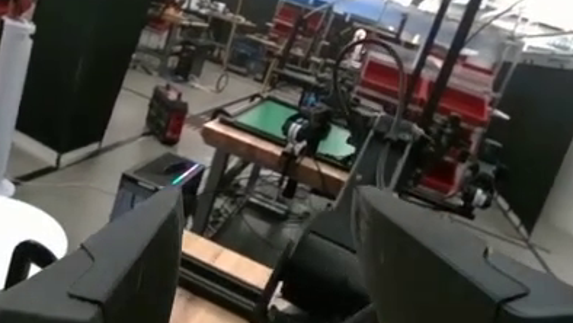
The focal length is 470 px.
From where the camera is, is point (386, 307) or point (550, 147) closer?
point (386, 307)

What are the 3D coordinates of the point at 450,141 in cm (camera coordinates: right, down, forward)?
(106.4, -13.5, 323.9)

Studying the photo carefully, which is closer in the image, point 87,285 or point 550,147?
point 87,285

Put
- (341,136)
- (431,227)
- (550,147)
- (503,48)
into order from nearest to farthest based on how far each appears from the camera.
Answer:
(431,227) < (341,136) < (550,147) < (503,48)

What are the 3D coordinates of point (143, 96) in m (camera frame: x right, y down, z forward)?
(-1.617, -0.727, 5.131)

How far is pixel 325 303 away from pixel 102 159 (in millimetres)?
3341

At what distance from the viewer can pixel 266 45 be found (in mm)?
5468

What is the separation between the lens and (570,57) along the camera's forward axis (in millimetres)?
5221

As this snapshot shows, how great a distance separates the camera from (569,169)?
5.022 metres

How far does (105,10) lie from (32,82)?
0.729 meters

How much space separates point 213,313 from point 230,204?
198.0 centimetres

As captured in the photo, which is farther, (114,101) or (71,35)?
(114,101)

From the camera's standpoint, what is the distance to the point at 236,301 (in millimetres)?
783

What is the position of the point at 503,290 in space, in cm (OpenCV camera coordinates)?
(2.8, 1.7, 6.7)

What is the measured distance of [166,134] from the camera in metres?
4.056

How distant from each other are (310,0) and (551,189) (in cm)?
329.0

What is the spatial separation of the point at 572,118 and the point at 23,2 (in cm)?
542.3

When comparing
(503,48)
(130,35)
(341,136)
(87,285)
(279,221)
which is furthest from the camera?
(503,48)

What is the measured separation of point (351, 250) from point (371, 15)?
5546 millimetres

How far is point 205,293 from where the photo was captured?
786mm

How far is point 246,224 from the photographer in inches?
101.61

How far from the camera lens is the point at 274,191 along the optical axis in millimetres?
3123

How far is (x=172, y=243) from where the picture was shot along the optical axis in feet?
0.293
